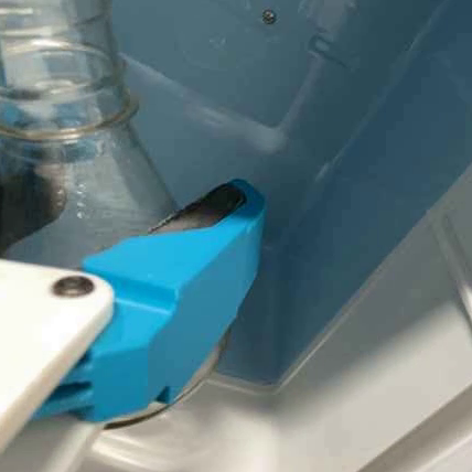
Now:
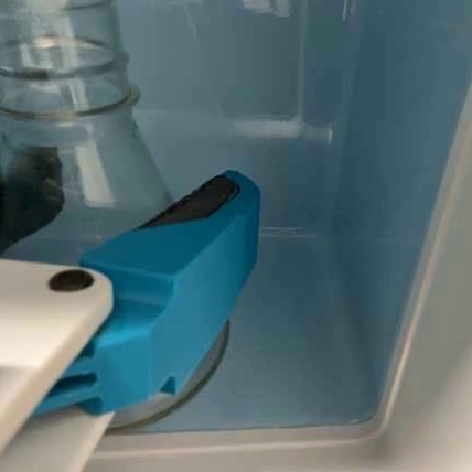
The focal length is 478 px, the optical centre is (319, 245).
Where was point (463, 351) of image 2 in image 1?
[342, 354]
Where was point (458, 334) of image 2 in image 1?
[342, 346]
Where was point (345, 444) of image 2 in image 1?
[254, 394]
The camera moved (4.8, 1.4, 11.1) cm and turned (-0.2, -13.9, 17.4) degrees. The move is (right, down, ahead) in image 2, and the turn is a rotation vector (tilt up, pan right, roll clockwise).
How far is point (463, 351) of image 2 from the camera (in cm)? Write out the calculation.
In image 1: (342, 354)
Lens distortion: small
With the camera's turn undone = (342, 354) rotated by (0.2, 13.9, -17.4) degrees = (494, 327)
Shift in x = 494 - 463 = 31 px
Pixels from centre = 494 - 319 = 175 px
Depth = (focal length · move right - pixels from centre · move ahead) / shift = (478 · 4.8 - 175 · 11.1) / 31 = (2294.4 - 1942.5) / 31 = 351.9 / 31 = 11.4 cm
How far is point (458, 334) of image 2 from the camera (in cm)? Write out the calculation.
In image 1: (342, 346)
Lens distortion: small
With the camera's turn undone = (342, 346) rotated by (0.2, 13.9, -17.4) degrees = (491, 319)
Shift in x = 491 - 458 = 33 px
Pixels from centre = 491 - 319 = 172 px
Depth = (focal length · move right - pixels from centre · move ahead) / shift = (478 · 4.8 - 172 · 11.1) / 33 = (2294.4 - 1909.2) / 33 = 385.2 / 33 = 11.7 cm
